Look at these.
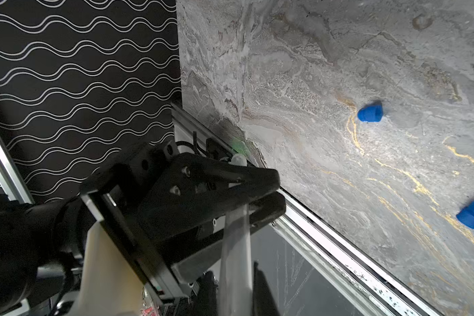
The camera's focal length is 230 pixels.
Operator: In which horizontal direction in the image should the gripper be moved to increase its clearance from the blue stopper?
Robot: Left.
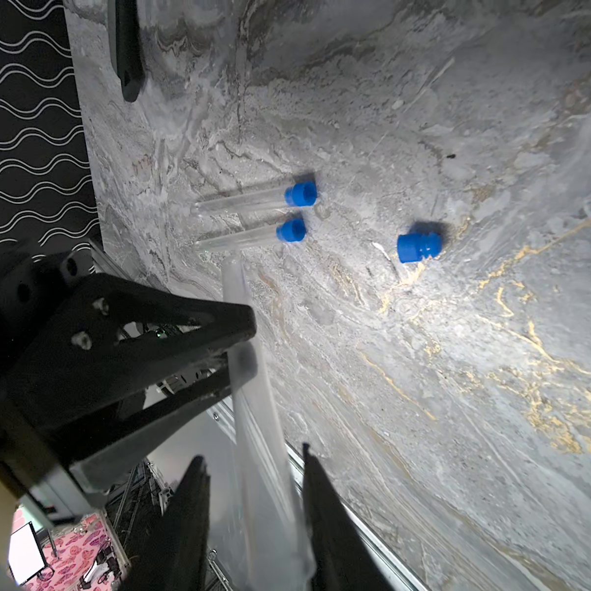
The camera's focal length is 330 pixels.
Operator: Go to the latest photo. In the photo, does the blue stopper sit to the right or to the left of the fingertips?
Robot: Right.
